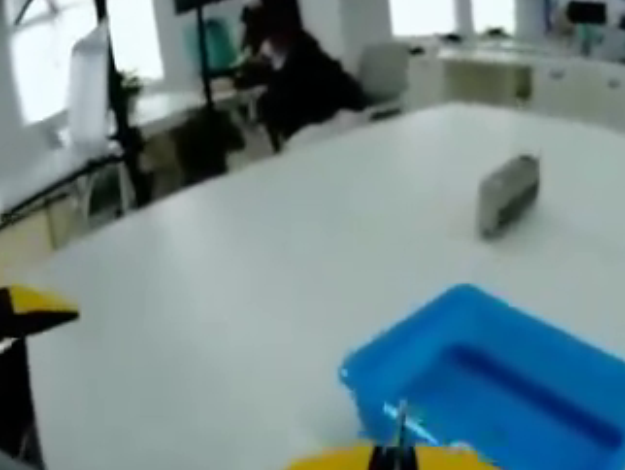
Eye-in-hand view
### Depth-wise, the spot at (523, 296) or the spot at (162, 140): which comes first?
The spot at (523, 296).

### depth of the spot at (131, 329)
Measure in cm. No need to be exact. Spell it out.
Forty-one centimetres.

### the depth at the spot at (228, 98) in cm? No need to be exact. Spell it out.
Two hundred four centimetres.

### Of the spot at (459, 78) and the spot at (90, 115), which lies nearer to the camera?
The spot at (90, 115).

### From where this photo was taken, how far away is the spot at (377, 98) in cm? No need to be exact. Spell it out.
Two hundred seventeen centimetres.

### Distance, the spot at (523, 296) to the spot at (377, 98) in cm? No need to be exact. Spell it out.
Two hundred centimetres.

### What's the length of the vector from the spot at (459, 78) to the spot at (90, 115) in cm? No need to be exact. Spell it out.
Two hundred eighty-seven centimetres.

